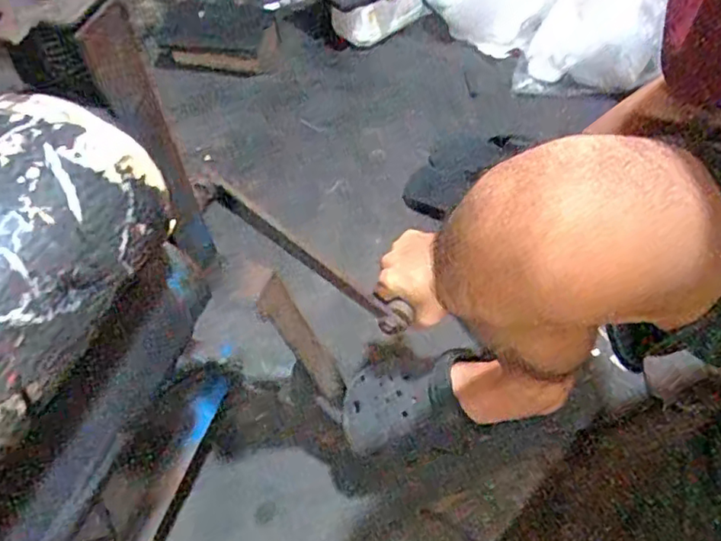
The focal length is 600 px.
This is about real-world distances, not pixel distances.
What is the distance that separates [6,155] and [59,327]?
9.7 centimetres

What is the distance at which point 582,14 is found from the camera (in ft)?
3.60

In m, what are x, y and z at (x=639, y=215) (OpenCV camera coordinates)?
(0.139, -0.027, 0.297)

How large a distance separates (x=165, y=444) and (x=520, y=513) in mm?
400

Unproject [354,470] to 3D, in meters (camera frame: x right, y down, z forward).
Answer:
(-0.007, 0.240, 0.716)

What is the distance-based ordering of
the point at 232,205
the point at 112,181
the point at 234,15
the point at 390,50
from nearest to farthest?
1. the point at 112,181
2. the point at 232,205
3. the point at 390,50
4. the point at 234,15

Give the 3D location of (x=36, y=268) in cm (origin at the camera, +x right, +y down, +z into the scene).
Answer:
(-17.0, -0.1, 31.4)

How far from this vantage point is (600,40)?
42.69 inches

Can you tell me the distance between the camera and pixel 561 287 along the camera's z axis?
0.982 ft

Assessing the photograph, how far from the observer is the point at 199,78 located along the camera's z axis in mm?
1180

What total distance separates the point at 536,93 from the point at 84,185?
0.94 meters

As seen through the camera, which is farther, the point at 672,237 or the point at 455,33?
the point at 455,33

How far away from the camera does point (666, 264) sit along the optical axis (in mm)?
311

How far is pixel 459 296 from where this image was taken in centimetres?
35.5

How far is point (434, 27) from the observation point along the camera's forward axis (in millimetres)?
1250

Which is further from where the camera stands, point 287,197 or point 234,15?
point 234,15

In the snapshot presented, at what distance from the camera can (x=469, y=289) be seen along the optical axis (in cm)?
34.2

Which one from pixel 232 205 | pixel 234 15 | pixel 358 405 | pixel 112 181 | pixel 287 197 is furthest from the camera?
pixel 234 15

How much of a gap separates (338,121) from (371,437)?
66.9 cm

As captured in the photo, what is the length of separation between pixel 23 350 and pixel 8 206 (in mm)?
76

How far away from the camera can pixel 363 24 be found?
1.20m

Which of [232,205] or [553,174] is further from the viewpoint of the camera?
[232,205]

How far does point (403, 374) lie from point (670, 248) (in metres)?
0.40
